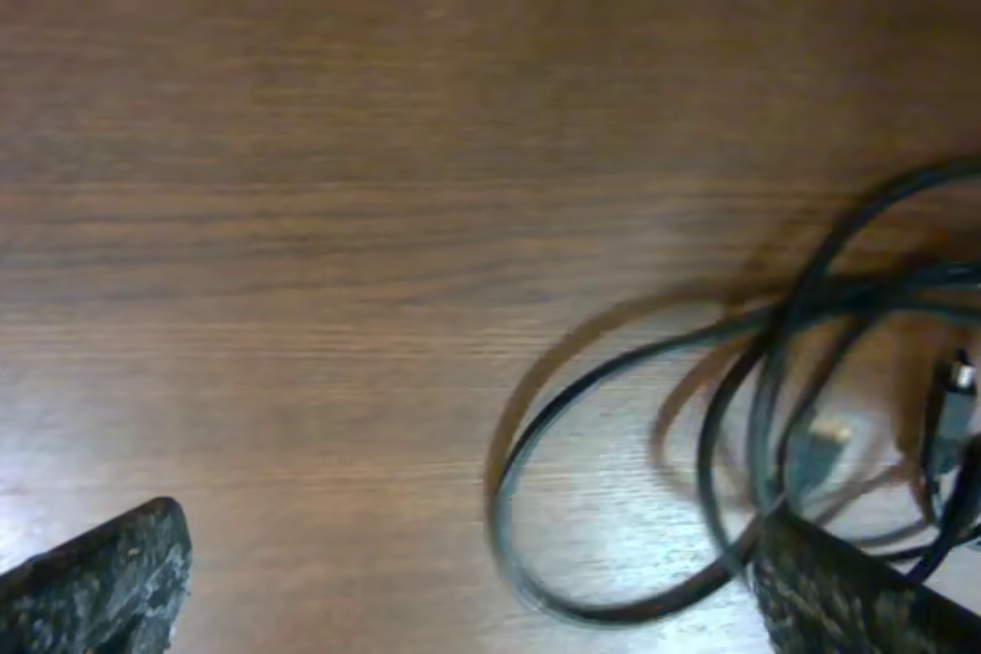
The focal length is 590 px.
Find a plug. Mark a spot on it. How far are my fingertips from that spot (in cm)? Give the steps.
Where the fingertips would meet: pixel (478, 537), depth: about 9.5 cm
Plug: pixel (949, 411), depth: about 22.6 cm
Ahead = object depth - fingertip depth = 22.6 - 9.5 = 13.1 cm
Right of the fingertips: about 18.1 cm
Down from the fingertips: about -0.2 cm
Total distance = sqrt(ahead^2 + right^2 + down^2) = sqrt(13.1^2 + 18.1^2 + (-0.2)^2) = 22.3 cm
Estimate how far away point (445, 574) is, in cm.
21.4
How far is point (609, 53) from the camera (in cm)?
16.8
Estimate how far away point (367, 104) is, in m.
0.160
